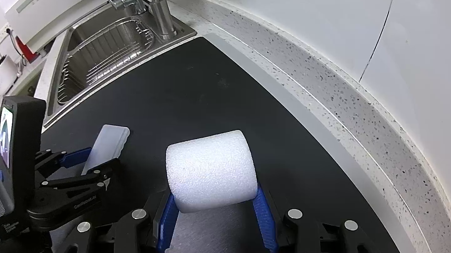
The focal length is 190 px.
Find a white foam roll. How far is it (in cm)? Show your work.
Pixel: (211, 171)
Edges: (168, 181), (253, 163)
Size in pixels = √((253 − 168)² + (181 − 163)²) = 87 px
Physical size ≈ 4.6 cm
Depth = focal length × physical size / size in pixels = 190 × 4.6 / 87 = 10.0 cm
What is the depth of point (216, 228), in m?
0.174
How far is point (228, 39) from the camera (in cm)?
33.7
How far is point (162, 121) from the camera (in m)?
0.252
